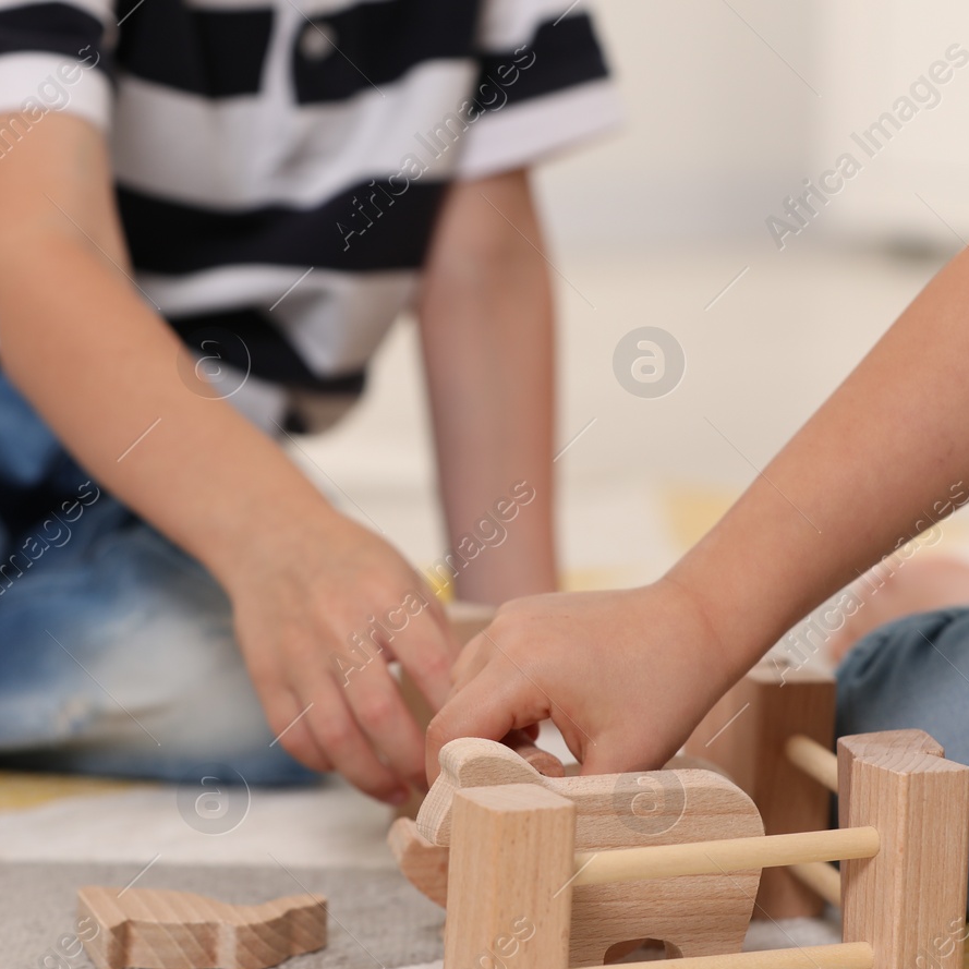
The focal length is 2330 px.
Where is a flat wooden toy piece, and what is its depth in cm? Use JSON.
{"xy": [196, 930], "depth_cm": 59.5}
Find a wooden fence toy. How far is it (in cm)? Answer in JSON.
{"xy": [685, 893], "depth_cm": 56.1}
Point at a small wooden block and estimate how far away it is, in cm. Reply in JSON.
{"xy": [509, 933], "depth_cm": 51.8}
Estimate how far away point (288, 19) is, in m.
0.855
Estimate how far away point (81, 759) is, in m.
0.803
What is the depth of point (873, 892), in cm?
55.3
